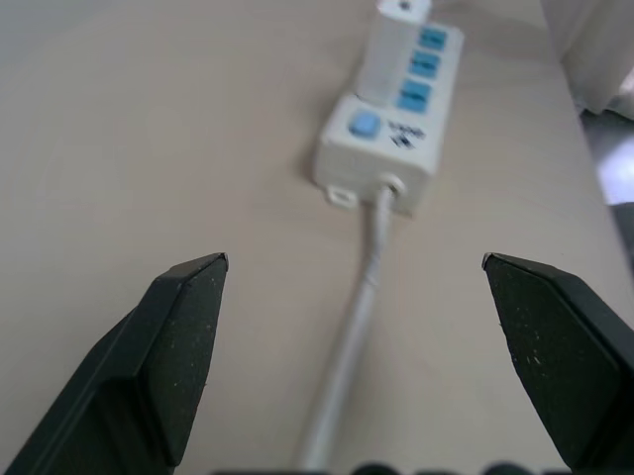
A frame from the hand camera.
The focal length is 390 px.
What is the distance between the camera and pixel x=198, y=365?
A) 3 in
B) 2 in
A

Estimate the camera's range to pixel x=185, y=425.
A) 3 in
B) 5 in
A

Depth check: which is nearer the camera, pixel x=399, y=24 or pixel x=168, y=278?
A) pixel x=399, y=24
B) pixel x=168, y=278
B

